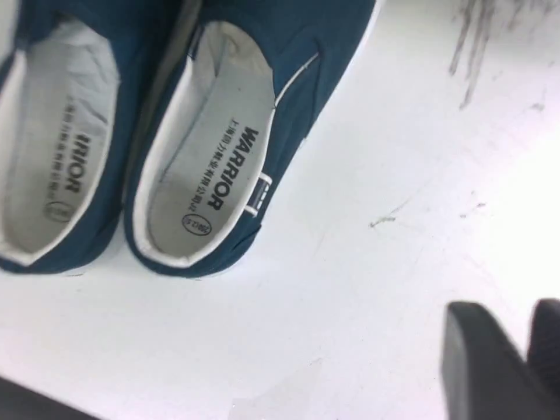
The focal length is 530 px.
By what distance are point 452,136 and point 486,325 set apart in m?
0.249

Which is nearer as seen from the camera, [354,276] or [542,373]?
[542,373]

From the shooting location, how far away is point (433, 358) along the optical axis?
0.335m

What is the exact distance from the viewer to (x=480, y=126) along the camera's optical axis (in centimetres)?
33.4

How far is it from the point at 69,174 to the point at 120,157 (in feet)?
0.127

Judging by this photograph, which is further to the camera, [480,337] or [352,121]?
[352,121]

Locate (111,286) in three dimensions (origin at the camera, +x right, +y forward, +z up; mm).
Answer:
(-106, 336, -48)

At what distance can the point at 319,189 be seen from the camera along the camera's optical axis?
335mm

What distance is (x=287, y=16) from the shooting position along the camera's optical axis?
0.265 meters

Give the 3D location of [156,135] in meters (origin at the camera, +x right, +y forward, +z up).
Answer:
(-0.066, 0.285, 0.040)

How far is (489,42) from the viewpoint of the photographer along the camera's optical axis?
1.088ft

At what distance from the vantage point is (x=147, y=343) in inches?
13.17

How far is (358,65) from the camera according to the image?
33.3 centimetres

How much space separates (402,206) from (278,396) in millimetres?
144

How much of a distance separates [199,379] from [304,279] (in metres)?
0.092

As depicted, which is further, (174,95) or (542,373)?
(174,95)

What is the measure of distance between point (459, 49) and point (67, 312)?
297 millimetres

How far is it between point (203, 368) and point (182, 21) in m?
0.213

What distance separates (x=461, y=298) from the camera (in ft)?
1.101

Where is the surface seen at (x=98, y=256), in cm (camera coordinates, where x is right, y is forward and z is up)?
(-10.8, 31.6, -2.8)

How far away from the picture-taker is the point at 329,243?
0.335 m
